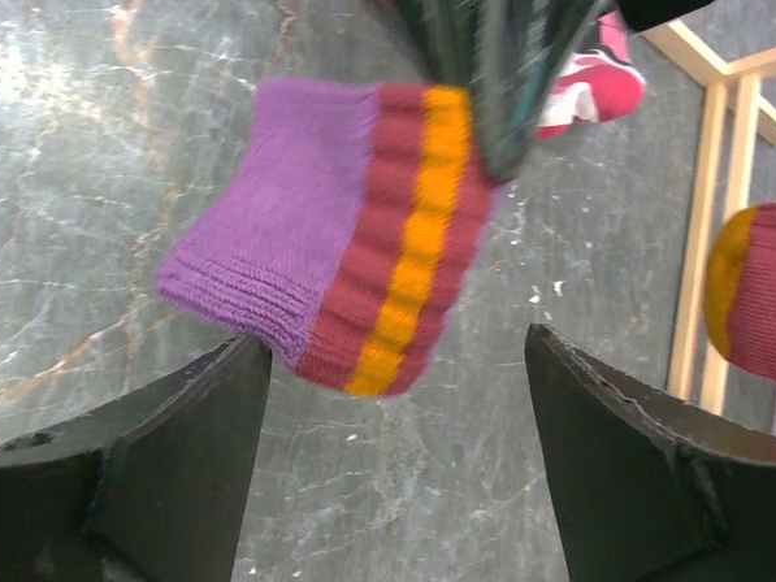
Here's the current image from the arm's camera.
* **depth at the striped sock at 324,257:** 14 cm
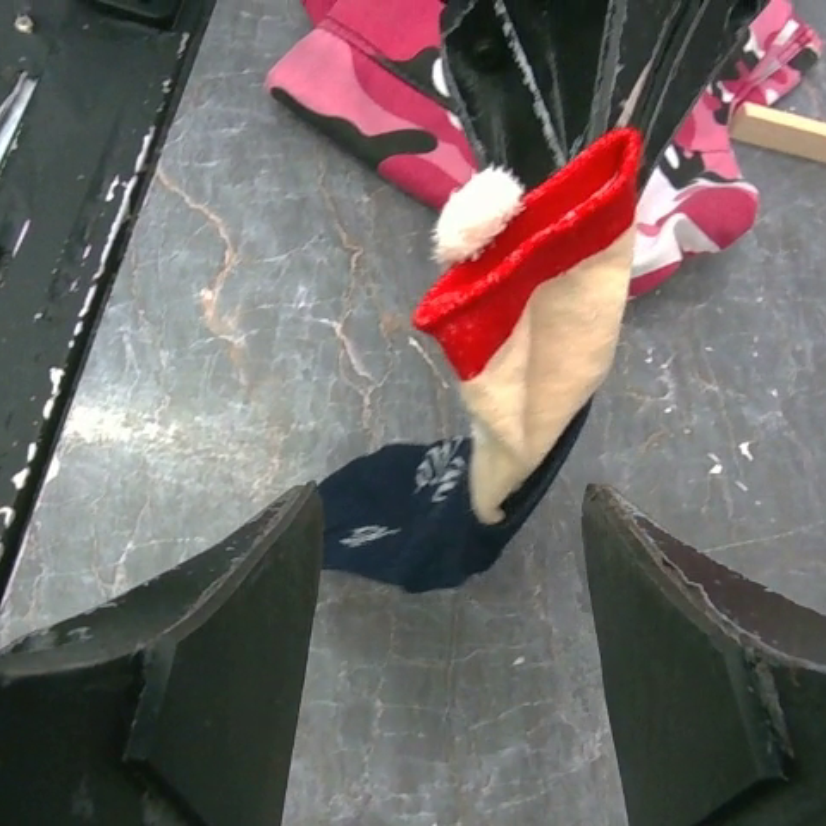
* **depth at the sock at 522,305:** 15 cm
